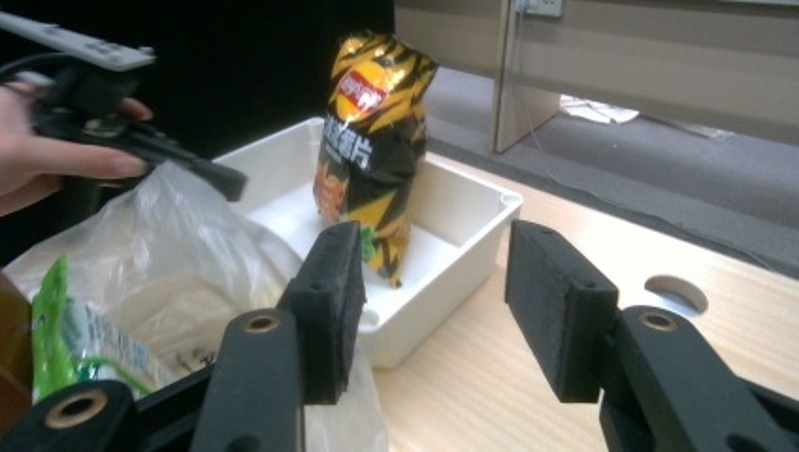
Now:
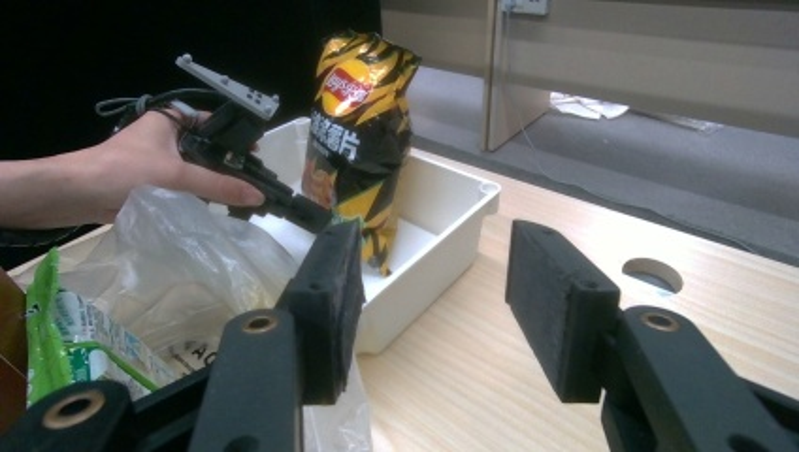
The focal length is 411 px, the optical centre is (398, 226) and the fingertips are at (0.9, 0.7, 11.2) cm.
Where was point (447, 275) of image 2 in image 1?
[463, 288]
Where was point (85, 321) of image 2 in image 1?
[93, 334]
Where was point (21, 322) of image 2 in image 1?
[27, 336]
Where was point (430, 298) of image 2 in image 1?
[446, 311]
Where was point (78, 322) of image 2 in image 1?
[86, 336]
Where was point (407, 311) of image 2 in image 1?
[423, 325]
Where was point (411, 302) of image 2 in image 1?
[426, 315]
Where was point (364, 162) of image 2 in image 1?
[376, 171]
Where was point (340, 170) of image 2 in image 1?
[351, 177]
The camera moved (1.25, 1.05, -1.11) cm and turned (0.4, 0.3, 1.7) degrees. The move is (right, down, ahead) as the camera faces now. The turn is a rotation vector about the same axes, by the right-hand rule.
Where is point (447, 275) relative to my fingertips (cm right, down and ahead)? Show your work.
Match in image 1: (463, 288)
Lens distortion: small
Without the rotation = (463, 288) rotated by (-0.4, -0.3, -1.7) degrees = (463, 289)
Shift in x = 463 - 447 = 16 px
Pixels from centre = 463 - 398 = 65 px
Depth = (focal length * move right - pixels from centre * move ahead) / shift = (411 * 1.25 - 65 * (-1.11)) / 16 = (513.75 - (-72.15)) / 16 = 585.9 / 16 = 36.6 cm
Right of the camera = (x - centre x) * depth / focal length = (447 - 398) * 36.6 / 411 = 4.4 cm
Down from the camera = (y - centre y) * depth / focal length = (275 - 226) * 36.6 / 411 = 4.4 cm
Offset = (right, down, depth) - fingertips = (4.4, 4.4, 36.6) - (0.9, 0.7, 11.2) = (3.5, 3.7, 25.4) cm
Is that point where the fingertips would close? no
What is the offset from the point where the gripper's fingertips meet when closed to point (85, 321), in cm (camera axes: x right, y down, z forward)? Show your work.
Match in image 1: (93, 334)
Lens distortion: small
Without the rotation = (93, 334) rotated by (-0.4, -0.3, -1.7) degrees = (92, 347)
Shift in y = 347 - 321 = 26 px
Pixels from centre = 347 - 226 = 121 px
Depth = (focal length * move down - pixels from centre * move ahead) / shift = (411 * 1.05 - 121 * (-1.11)) / 26 = (431.55 - (-134.31)) / 26 = 565.86 / 26 = 21.8 cm
Right of the camera ~ -16.8 cm
Down from the camera ~ 5.1 cm
Offset = (right, down, depth) - fingertips = (-16.8, 5.1, 21.8) - (0.9, 0.7, 11.2) = (-17.7, 4.4, 10.6) cm
Is that point where the fingertips would close? no
